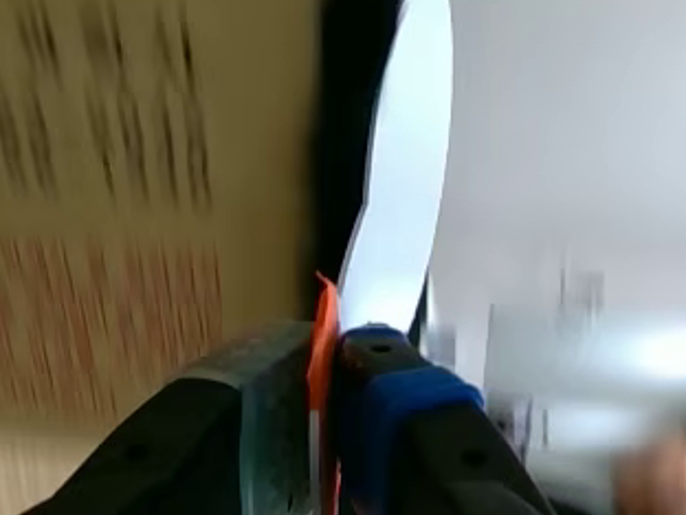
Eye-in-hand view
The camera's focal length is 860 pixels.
depth of the point at column 621, row 245
A) 254 cm
B) 375 cm
A

Tell me how far into the scene the box at column 5, row 100 sits, measured from the camera.
A) 6 cm
B) 14 cm
B

How far away does the point at column 682, row 179 sit from the point where this was shot?
A) 347 cm
B) 209 cm
B

Which sits in front relative to the camera, the point at column 588, row 370 or the point at column 524, row 117?
A) the point at column 524, row 117
B) the point at column 588, row 370
A

Is the point at column 498, row 214 less than 300 cm away from where the picture was taken?
A) No
B) Yes
B

How far back from the lens is the point at column 106, row 469?
A) 6 cm
B) 12 cm
C) 8 cm
C

